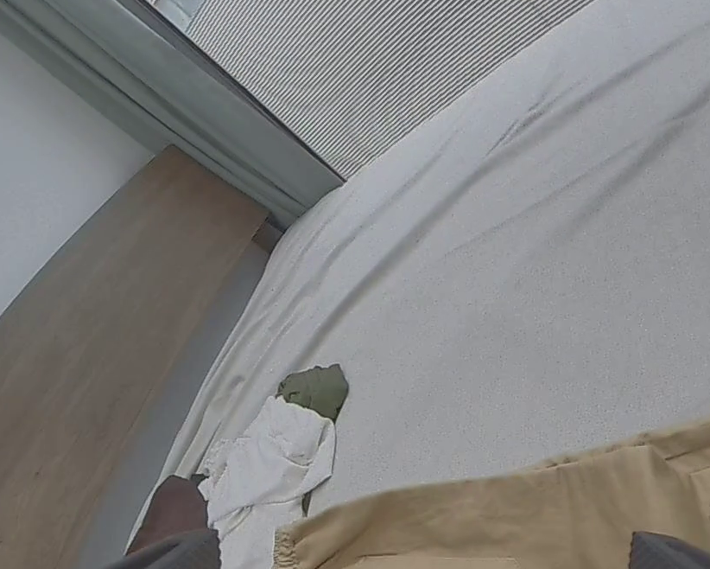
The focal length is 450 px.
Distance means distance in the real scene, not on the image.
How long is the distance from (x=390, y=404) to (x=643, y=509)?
0.286 m

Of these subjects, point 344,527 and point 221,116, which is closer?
point 344,527

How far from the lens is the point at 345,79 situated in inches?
47.85

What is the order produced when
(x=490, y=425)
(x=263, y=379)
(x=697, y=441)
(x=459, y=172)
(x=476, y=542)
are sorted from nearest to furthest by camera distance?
(x=697, y=441) < (x=476, y=542) < (x=490, y=425) < (x=459, y=172) < (x=263, y=379)

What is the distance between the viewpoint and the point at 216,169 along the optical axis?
1371 millimetres

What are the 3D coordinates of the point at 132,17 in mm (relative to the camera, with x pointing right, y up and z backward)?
(-635, 738, -1110)

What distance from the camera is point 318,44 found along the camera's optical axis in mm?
1172

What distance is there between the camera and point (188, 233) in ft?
4.159

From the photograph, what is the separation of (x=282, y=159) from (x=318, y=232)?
0.340m

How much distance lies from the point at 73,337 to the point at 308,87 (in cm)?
90.2

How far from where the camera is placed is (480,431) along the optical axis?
1.015 ft

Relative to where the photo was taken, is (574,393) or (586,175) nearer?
(574,393)

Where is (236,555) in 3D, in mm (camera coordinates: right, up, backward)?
(-122, -258, -390)

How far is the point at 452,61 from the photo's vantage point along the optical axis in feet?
3.586

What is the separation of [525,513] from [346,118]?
1239 millimetres

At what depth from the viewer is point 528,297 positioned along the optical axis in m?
0.360

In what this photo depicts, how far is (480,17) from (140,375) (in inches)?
46.60

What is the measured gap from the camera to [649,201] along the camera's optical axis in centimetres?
30.9

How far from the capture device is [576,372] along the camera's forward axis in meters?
0.273

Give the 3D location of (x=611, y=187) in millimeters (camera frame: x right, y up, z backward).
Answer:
(226, 90, -357)

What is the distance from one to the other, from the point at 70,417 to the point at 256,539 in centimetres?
71.0

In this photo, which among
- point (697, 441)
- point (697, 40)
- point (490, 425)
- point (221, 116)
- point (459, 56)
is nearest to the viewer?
point (697, 441)

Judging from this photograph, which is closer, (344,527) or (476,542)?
(476,542)
